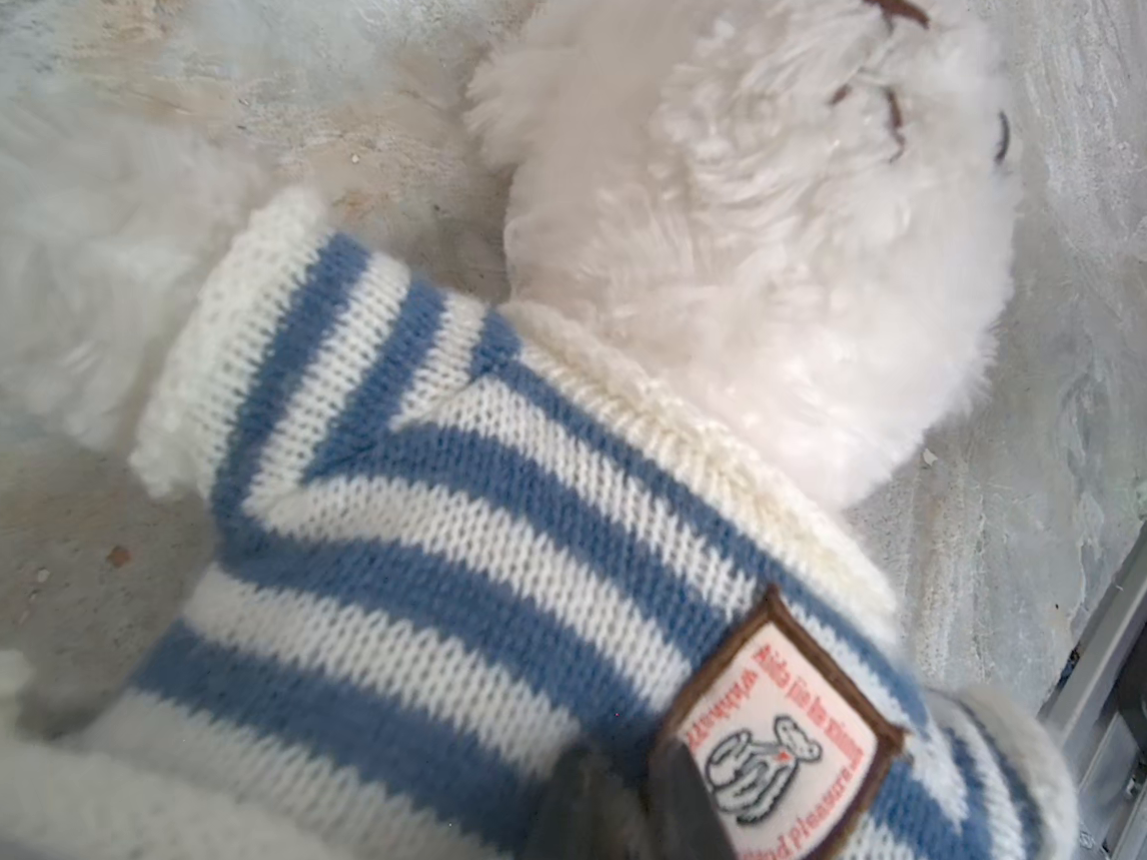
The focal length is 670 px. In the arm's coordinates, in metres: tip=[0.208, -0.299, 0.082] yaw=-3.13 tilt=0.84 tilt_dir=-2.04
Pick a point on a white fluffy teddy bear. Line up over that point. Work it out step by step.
White fluffy teddy bear: at (538, 549)
Going straight down, the gripper lands at: (616, 783)
Gap right in the picture: about -0.014 m
Gap up in the picture: about 0.030 m
Picture right, in the arm's axes = (cos(yaw), sin(yaw)) = (cos(-3.13), sin(-3.13)) = (-1.000, -0.012)
Picture up, in the arm's axes = (-sin(yaw), cos(yaw)) = (0.012, -1.000)
Move = gap right * picture right + gap up * picture up = -0.014 * (-1.000, -0.012) + 0.030 * (0.012, -1.000) = (0.014, -0.030) m
Goal = tip + move = (0.208, -0.299) + (0.014, -0.030) = (0.222, -0.329) m
Length of the move = sqrt(0.014^2 + (-0.030)^2) = 0.033 m
Lined up to begin with (within 0.02 m)? 0.033 >= 0.02, so no
